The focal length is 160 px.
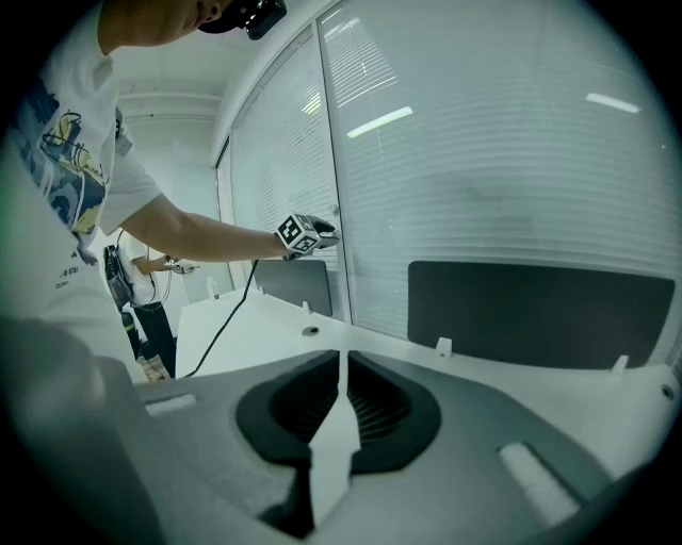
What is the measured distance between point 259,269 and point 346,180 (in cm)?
82.5

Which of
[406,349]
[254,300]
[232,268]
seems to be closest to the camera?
[406,349]

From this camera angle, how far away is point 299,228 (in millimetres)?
350

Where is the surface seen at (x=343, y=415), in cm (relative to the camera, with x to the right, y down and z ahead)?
(0.2, 27.7, 24.6)

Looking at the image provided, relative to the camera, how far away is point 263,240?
36.5 cm

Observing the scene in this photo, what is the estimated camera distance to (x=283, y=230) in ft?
1.19

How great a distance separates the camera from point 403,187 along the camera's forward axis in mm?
375

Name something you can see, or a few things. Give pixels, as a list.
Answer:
- blinds [481,160]

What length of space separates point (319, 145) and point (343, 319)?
0.67 metres

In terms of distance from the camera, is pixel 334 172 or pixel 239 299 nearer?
pixel 334 172

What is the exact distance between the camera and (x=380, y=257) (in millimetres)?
462

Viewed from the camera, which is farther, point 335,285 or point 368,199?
point 335,285

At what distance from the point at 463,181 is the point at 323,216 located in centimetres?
44.2

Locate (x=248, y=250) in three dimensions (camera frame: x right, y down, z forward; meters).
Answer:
(-0.217, -0.047, 0.343)

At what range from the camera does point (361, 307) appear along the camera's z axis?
54.8 cm

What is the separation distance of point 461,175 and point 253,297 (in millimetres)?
1187

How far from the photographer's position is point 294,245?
14.52 inches

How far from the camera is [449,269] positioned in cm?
31.8
